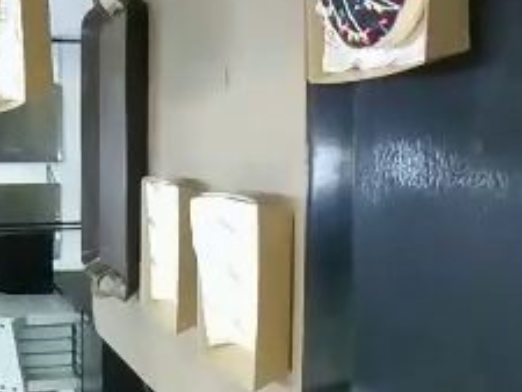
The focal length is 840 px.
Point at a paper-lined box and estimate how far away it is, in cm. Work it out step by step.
Location: (244, 233)
Endpoints: (242, 196), (242, 383)
Size in the image = 383 - 196 = 187 px
True size ≈ 15.2 cm
Depth = focal length × true size / size in the image = 840 × 15.2 / 187 = 68.3 cm
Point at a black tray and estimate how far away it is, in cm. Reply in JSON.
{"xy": [490, 189], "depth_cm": 38.8}
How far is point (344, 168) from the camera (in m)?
0.518
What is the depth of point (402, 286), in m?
0.468
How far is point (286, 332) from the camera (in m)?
0.623
